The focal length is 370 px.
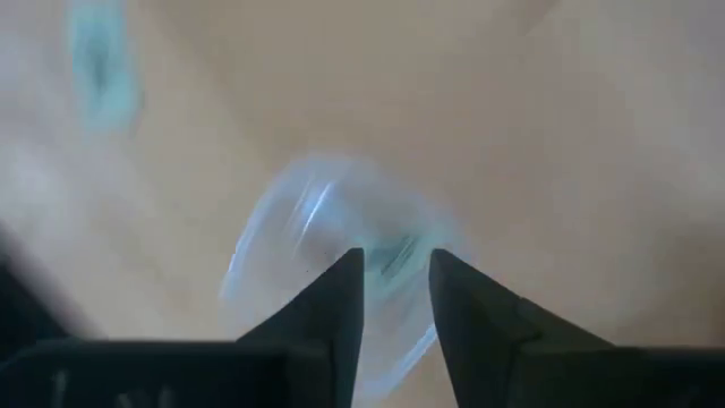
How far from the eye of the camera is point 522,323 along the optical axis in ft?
0.20

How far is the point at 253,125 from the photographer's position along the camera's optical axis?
19.4 cm

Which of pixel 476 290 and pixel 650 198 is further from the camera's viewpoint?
pixel 650 198

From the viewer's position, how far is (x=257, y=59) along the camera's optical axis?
7.34 inches

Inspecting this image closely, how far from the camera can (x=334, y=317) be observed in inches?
2.46

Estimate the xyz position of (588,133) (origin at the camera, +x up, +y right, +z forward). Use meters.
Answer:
(0.032, 0.101, 0.164)

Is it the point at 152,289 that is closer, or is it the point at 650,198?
the point at 650,198

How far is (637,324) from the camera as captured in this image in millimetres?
174

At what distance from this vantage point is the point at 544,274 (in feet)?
0.59

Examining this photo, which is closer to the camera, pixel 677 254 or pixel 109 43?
pixel 677 254

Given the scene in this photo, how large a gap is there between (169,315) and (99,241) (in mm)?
63

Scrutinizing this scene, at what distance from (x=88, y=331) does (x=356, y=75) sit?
239 millimetres

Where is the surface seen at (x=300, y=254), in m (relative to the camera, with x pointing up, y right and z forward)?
(-0.028, -0.034, 0.203)

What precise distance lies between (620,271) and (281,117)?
181 mm

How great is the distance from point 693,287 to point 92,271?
33.0cm

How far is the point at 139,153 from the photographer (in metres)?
0.21

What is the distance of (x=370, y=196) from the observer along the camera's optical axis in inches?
7.39

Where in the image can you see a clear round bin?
(337,252)
